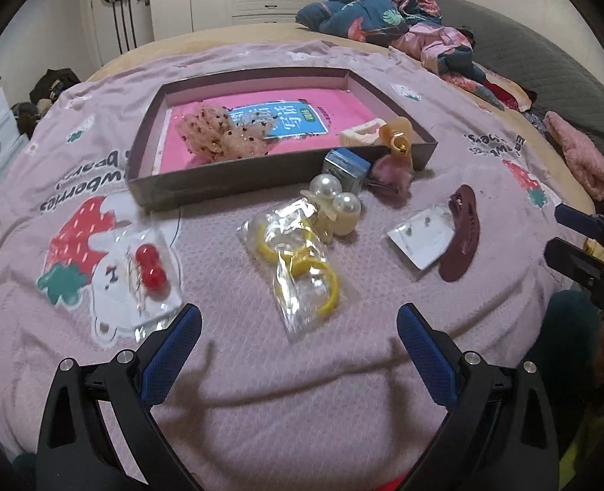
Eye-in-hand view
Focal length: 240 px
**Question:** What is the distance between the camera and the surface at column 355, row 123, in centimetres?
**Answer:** 27.5 cm

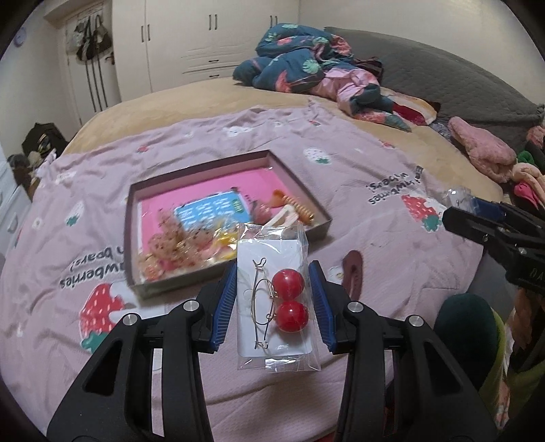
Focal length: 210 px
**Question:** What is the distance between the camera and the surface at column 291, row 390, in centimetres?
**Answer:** 16.7 cm

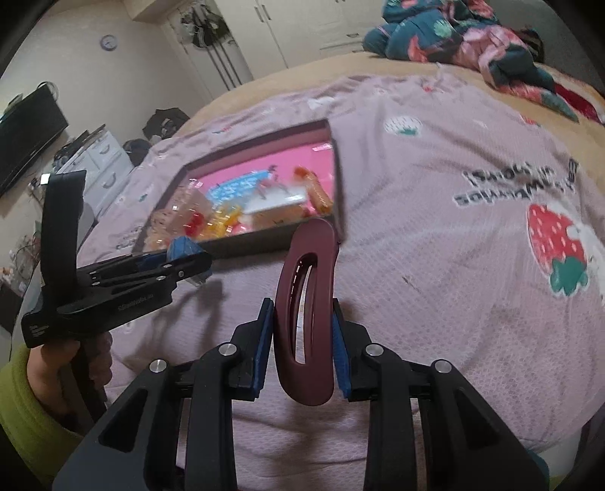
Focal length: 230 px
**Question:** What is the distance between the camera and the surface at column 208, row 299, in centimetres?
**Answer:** 22.7 cm

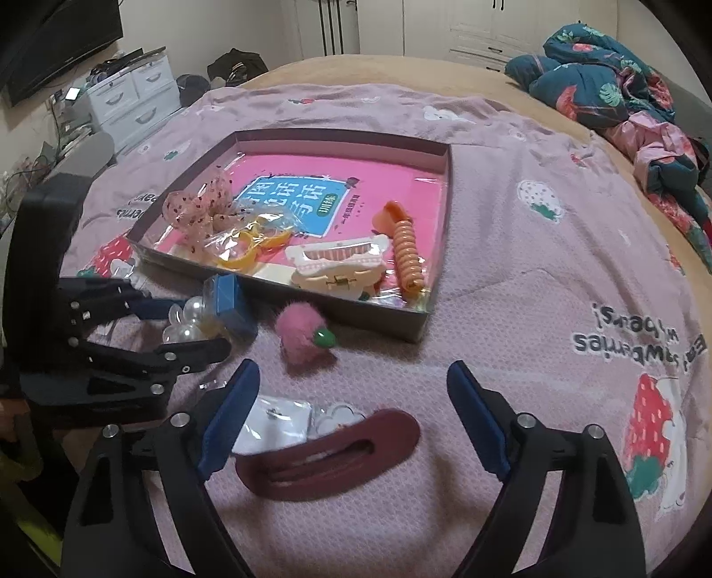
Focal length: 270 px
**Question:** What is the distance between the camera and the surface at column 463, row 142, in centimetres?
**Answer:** 32.7 cm

